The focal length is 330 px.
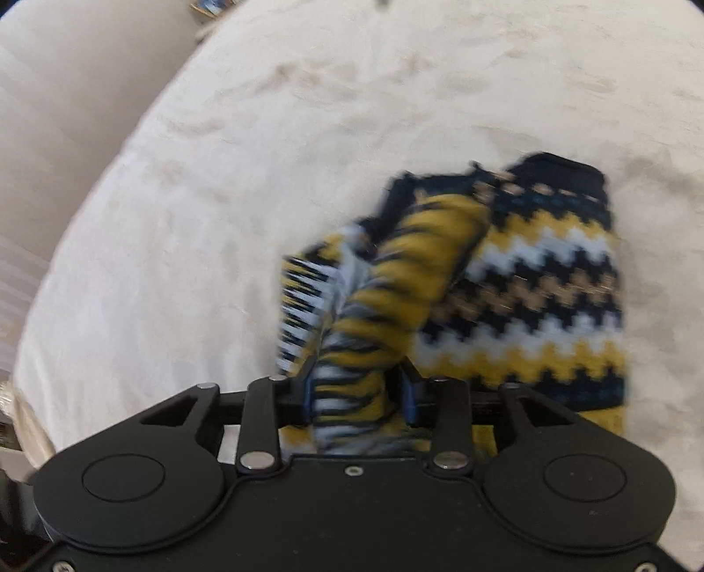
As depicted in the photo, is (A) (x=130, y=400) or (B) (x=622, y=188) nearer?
(B) (x=622, y=188)

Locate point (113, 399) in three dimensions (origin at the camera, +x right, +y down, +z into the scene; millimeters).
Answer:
(-283, 127, 284)

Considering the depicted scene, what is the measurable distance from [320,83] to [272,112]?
6.6 cm

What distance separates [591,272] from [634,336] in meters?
0.057

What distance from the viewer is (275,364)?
219 millimetres

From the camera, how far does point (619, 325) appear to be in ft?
0.390

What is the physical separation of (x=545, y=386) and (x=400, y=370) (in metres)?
0.071

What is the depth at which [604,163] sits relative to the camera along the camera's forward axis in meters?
0.171

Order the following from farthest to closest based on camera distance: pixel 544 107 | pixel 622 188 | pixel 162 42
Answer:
pixel 162 42 > pixel 544 107 > pixel 622 188

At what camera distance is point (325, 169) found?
268 mm

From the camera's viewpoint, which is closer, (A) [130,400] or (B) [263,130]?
(A) [130,400]

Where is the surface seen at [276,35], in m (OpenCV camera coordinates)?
(-0.148, -0.460, 0.448)

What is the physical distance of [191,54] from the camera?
106.5 cm

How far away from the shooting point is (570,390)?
0.384 ft

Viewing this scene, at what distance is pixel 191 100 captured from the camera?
18.39 inches

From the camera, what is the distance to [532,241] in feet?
0.471

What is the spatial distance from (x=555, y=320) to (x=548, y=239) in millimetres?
40
